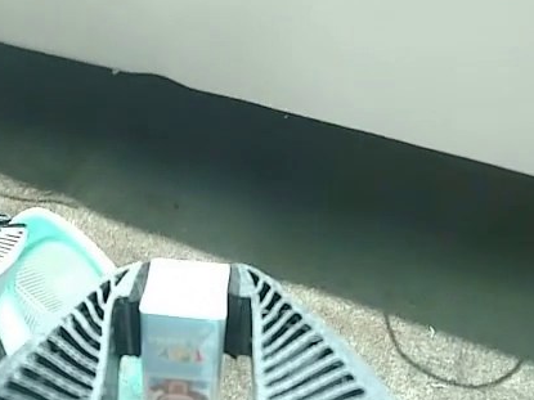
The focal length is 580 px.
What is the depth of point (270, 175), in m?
0.50
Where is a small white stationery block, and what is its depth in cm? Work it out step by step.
Pixel: (183, 356)
Endpoints: (141, 377), (218, 383)
Apparent span = √((218 − 141)² + (383 − 377)²) = 77 px
Physical span ≈ 1.6 cm
Depth = focal length × physical span / apparent span = 580 × 1.6 / 77 = 12.1 cm
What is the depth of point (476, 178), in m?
0.49
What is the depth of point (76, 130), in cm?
53.5
